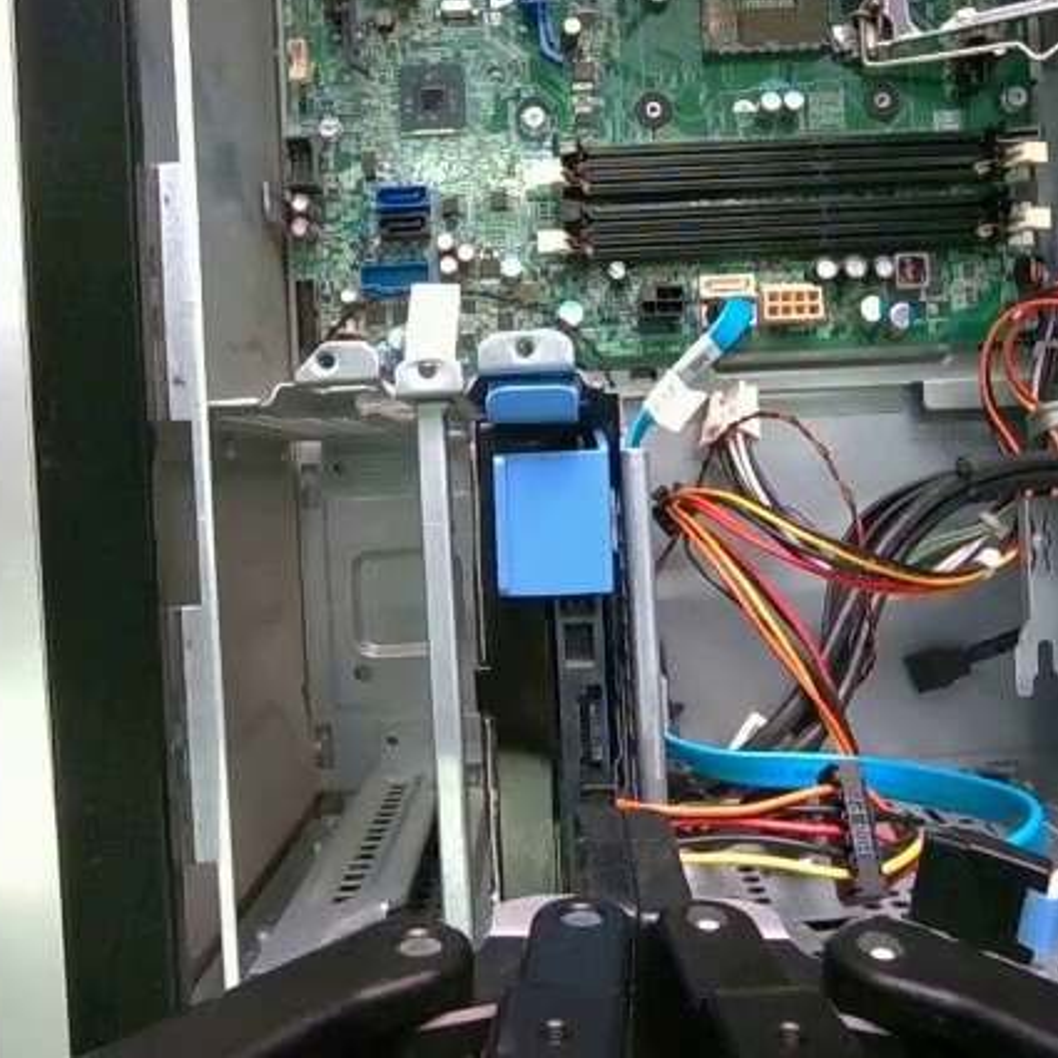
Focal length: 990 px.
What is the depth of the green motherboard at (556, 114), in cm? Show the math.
True size: about 24.9 cm
Opposite edges: (287, 114), (1031, 114)
Size in pixels = 1031 - 287 = 744 px
Depth = focal length * true size / size in pixels = 990 * 24.9 / 744 = 33.1 cm
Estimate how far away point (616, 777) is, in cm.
19.1
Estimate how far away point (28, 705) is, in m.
0.35
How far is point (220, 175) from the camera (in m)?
0.27
